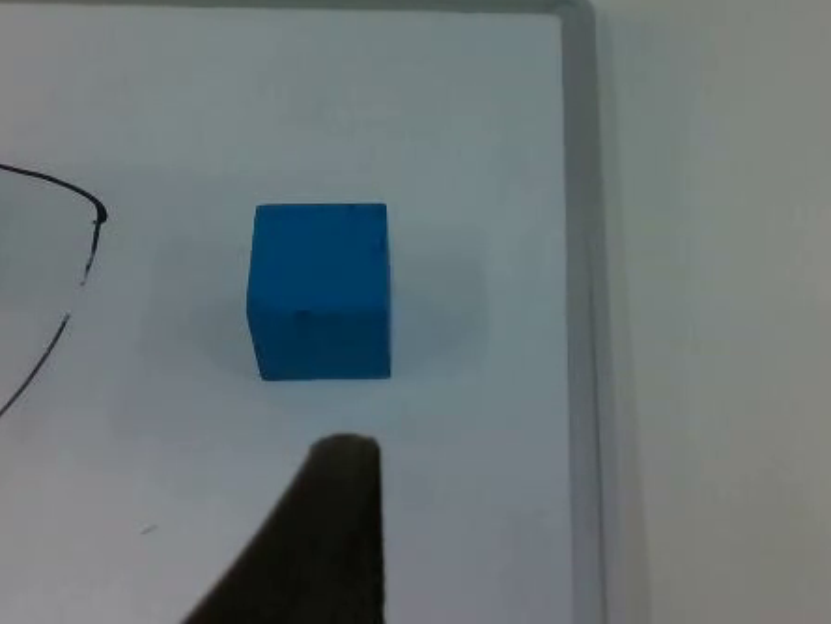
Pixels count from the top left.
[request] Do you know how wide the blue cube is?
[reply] 4.9 centimeters
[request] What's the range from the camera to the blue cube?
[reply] 39.3 centimeters
